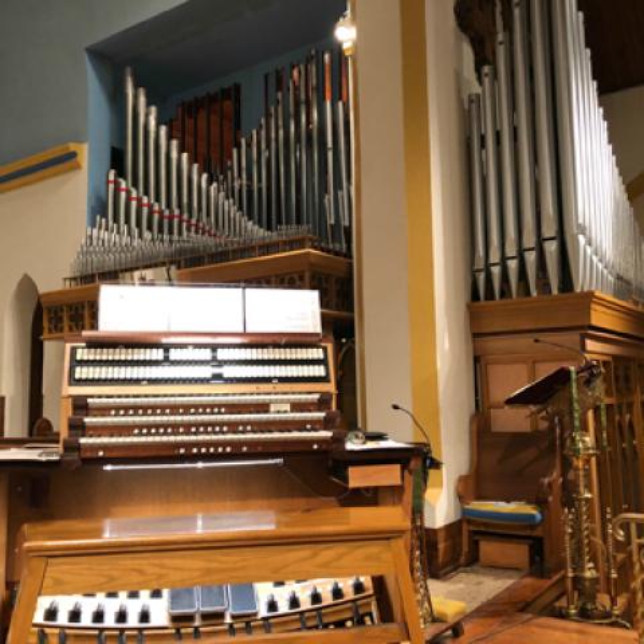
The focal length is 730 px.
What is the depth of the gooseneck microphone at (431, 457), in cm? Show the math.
Edges: (398, 403), (437, 469)
Physical size across the line of sight ≈ 35.9 cm
Size in pixels = √((437 - 398)² + (469 - 403)²) = 77 px
Distance = focal length × physical size / size in pixels = 730 × 35.9 / 77 = 340.4 cm
